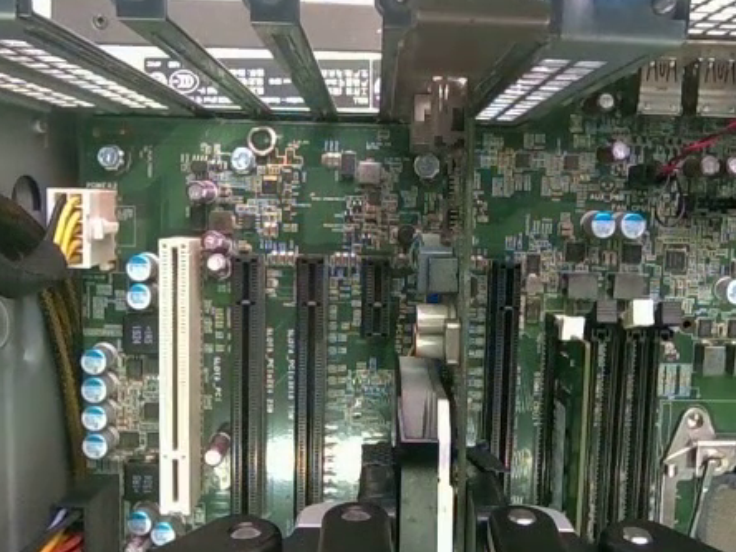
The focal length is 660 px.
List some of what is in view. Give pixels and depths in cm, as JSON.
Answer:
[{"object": "gpu", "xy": [425, 420], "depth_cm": 13.5}, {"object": "green motherboard", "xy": [315, 188], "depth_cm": 21.0}]

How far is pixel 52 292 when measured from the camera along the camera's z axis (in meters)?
0.20

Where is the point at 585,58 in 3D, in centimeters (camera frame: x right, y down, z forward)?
(3.8, -3.8, 11.1)

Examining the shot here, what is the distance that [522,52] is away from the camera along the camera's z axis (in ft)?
0.36

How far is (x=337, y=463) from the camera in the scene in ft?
0.71

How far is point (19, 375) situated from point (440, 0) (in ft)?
0.54

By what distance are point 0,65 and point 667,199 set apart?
0.618 ft

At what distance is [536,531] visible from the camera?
101 millimetres

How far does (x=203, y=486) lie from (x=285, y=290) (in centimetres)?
7.0

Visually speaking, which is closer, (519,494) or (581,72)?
(581,72)

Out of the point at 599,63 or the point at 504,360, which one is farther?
the point at 504,360

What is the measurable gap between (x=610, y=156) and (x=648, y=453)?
0.10 metres

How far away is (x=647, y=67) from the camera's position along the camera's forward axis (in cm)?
18.8

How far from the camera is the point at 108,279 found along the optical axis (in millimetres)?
212

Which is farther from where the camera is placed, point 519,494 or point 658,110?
point 519,494

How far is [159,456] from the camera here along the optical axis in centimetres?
20.7

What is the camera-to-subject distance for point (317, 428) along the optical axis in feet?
0.71

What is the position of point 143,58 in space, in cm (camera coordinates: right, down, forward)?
(-4.6, -4.4, 13.4)
